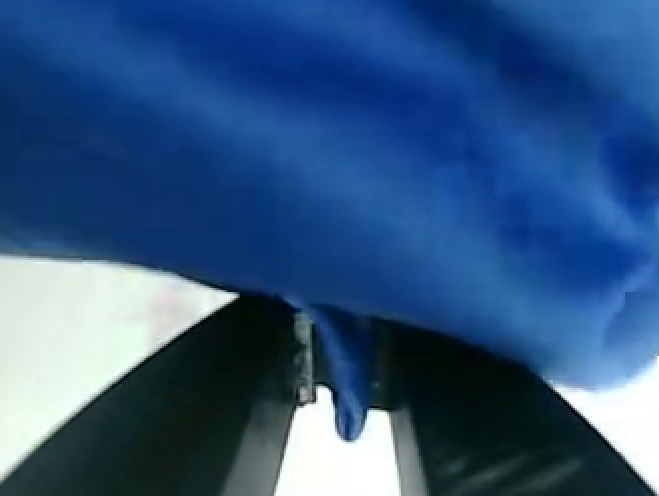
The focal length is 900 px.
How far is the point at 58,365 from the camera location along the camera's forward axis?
0.442ft

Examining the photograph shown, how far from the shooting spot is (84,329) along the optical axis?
130 millimetres

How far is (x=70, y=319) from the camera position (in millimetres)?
130

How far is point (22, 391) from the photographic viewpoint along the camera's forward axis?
138mm

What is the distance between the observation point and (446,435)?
9.8 cm

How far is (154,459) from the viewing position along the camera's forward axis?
3.77 inches
